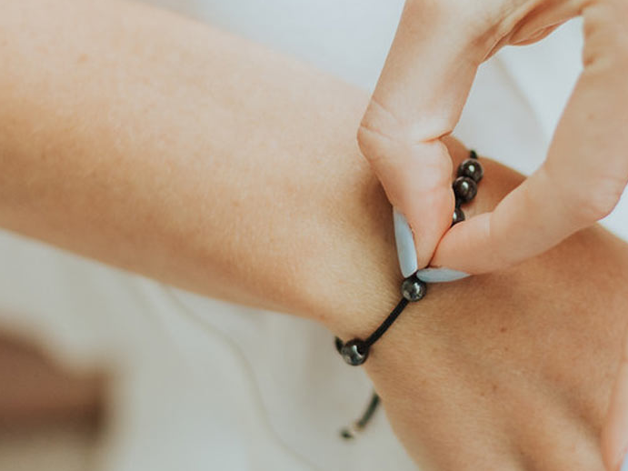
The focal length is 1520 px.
max dimension of the black beaded bracelet at pixel [408, 288] ... 2.9 inches
the black beaded bracelet at pixel [408, 288] distance to camera ... 14.3 inches
